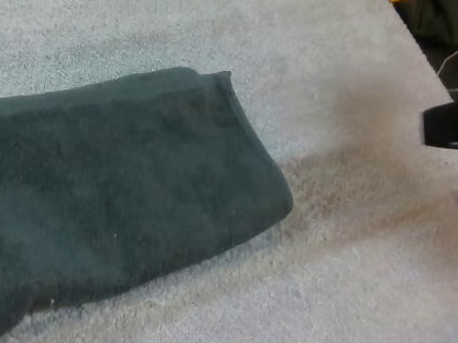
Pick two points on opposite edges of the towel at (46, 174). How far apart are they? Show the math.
Actual span ≈ 13.5 cm
Opposite edges: (16, 97), (95, 300)
Apparent span = √((95 − 16)² + (300 − 97)²) = 218 px
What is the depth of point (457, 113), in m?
0.37
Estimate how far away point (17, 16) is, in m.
0.42
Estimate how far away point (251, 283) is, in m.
0.41
